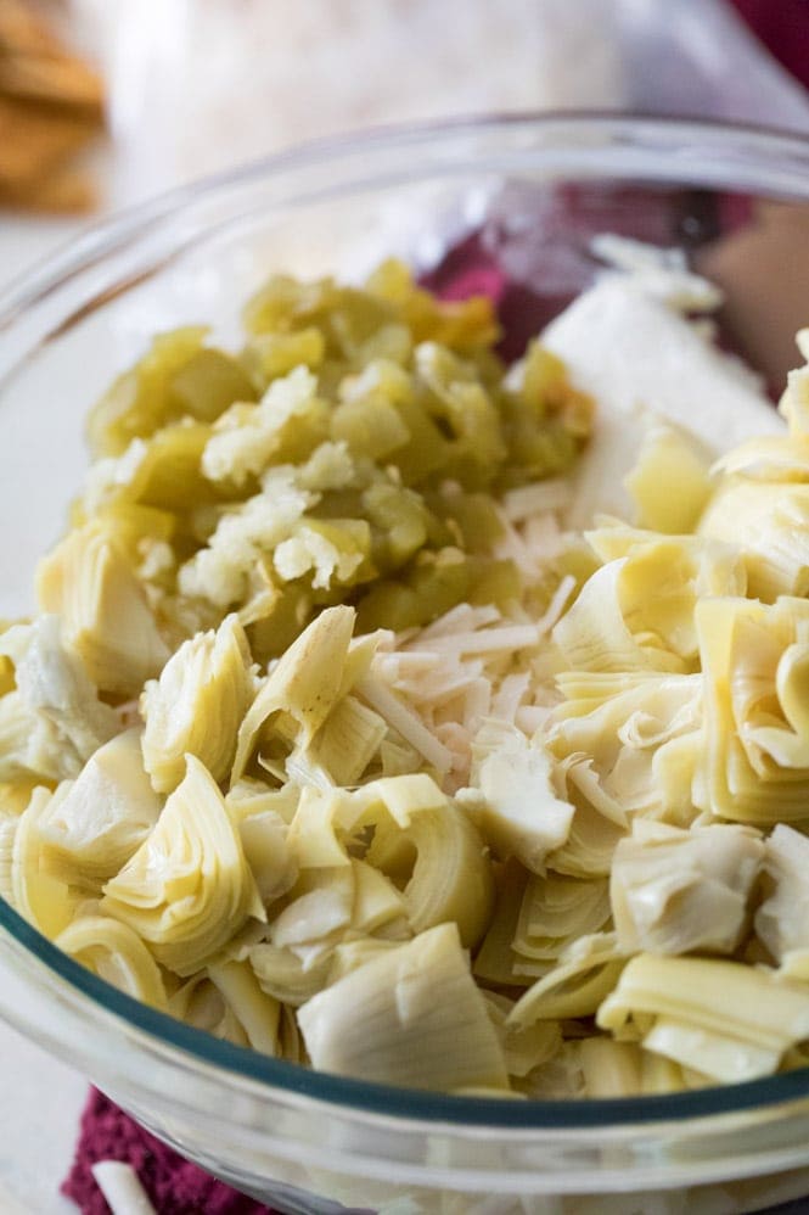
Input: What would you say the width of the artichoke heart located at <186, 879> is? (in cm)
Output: 2.5 cm or so.
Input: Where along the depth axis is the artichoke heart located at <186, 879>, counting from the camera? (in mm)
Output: About 359 mm.
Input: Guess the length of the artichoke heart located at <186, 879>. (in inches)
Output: 1.5 in, roughly.
